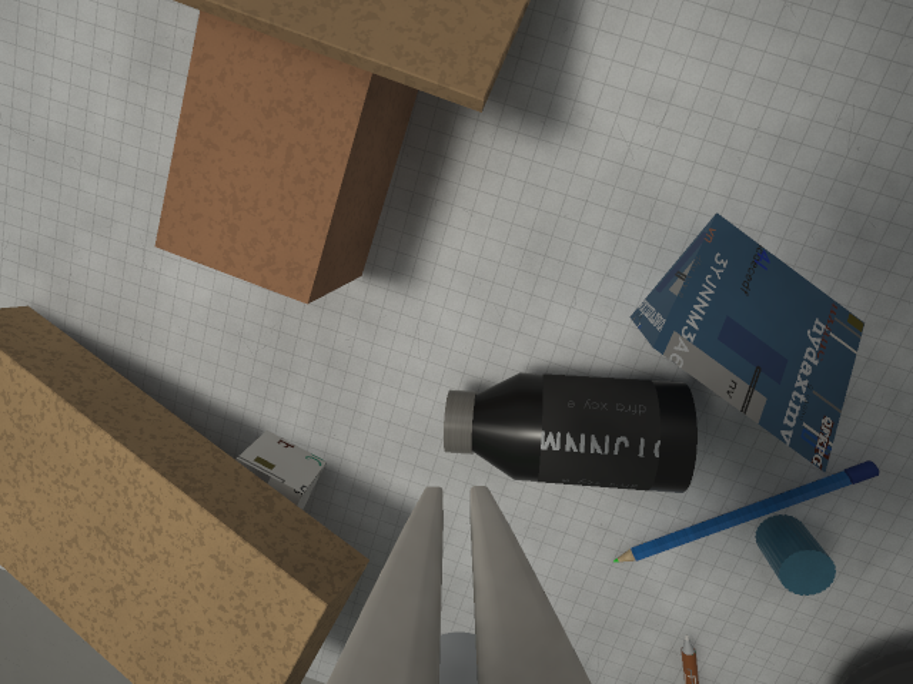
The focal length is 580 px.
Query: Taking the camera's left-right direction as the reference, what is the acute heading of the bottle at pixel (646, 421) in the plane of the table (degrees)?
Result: 1°
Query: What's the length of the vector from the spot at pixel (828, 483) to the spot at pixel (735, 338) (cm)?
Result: 10.5 centimeters
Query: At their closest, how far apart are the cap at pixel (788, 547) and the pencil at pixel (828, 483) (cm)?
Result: 0.5 centimeters
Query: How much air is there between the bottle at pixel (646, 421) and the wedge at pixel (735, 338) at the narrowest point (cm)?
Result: 0.7 centimeters
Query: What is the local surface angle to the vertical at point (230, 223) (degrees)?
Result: 90°
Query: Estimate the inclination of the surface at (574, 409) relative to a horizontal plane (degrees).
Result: 43°
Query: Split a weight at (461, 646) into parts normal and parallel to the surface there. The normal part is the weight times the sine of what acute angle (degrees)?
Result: 9°
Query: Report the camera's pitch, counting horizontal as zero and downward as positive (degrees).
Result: 73°
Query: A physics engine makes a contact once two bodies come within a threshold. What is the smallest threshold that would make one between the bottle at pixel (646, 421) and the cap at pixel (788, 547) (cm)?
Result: 6.1 centimeters
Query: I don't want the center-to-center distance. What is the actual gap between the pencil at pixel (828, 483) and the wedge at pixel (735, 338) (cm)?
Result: 3.8 centimeters
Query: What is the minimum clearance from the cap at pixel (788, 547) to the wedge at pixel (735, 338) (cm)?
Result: 5.3 centimeters
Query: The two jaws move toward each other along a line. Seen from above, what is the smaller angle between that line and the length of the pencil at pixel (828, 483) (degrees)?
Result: 27°
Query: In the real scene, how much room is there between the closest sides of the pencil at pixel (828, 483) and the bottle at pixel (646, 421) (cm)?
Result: 4.1 centimeters
